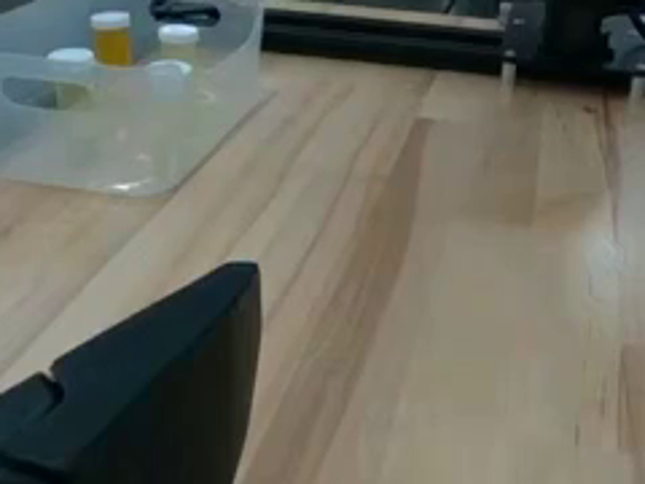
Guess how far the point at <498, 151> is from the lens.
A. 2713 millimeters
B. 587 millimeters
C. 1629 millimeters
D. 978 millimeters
B.
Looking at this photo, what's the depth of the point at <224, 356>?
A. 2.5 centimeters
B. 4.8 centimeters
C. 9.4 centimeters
C.
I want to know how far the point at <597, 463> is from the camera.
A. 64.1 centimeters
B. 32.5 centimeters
B.
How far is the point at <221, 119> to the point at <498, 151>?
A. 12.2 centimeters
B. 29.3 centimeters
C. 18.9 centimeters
C.
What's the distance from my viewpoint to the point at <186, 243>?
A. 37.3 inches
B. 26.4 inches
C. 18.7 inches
C.
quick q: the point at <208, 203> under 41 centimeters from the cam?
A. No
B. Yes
A.
